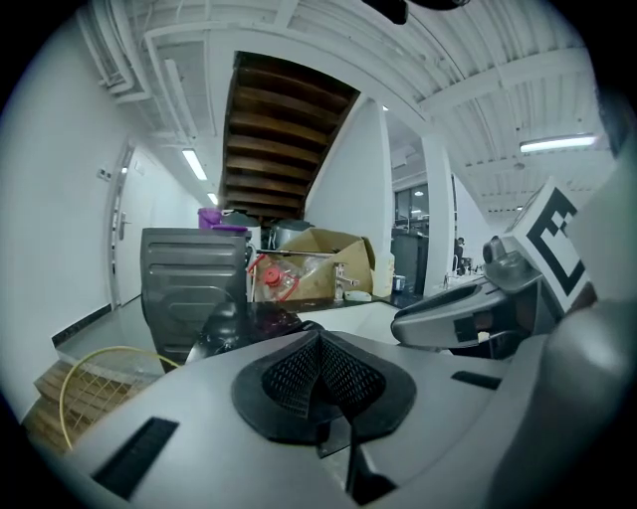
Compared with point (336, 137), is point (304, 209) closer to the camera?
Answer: Nope
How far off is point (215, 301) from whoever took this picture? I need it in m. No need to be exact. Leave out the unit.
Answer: 0.6
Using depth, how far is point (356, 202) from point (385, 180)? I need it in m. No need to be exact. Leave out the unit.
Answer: 0.4
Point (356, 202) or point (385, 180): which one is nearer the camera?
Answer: point (385, 180)
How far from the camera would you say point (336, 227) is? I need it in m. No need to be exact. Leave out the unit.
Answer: 1.8
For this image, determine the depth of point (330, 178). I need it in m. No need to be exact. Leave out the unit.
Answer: 1.9
